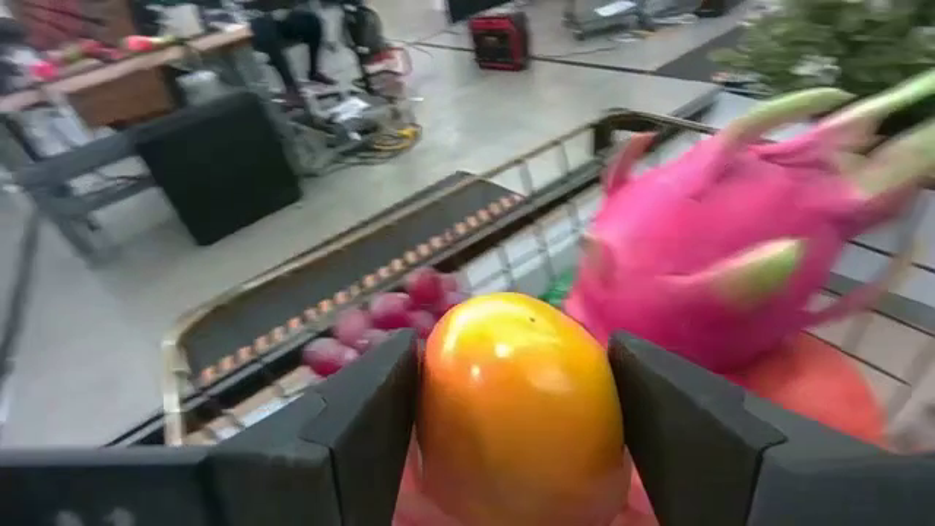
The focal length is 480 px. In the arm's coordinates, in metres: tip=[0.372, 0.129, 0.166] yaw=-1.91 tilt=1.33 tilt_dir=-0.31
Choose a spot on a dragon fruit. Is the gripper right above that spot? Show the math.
Dragon fruit: pixel (719, 234)
Where the gripper would land: (515, 350)
Offset right in the picture ≈ 0.075 m
Offset up in the picture ≈ 0.062 m
Picture right, in the arm's axes = (cos(yaw), sin(yaw)) = (cos(-1.91), sin(-1.91)) = (-0.333, -0.943)
Picture up, in the arm's axes = (-sin(yaw), cos(yaw)) = (0.943, -0.333)
Move = offset right · picture right + offset up · picture up = 0.075 · (-0.333, -0.943) + 0.062 · (0.943, -0.333) = (0.033, -0.091) m
Target = tip + move = (0.372, 0.129) + (0.033, -0.091) = (0.405, 0.038) m
Length of the move = √(0.033² + (-0.091)²) = 0.097 m
Lined up (within 0.02 m)? 0.097 ≥ 0.02, so no
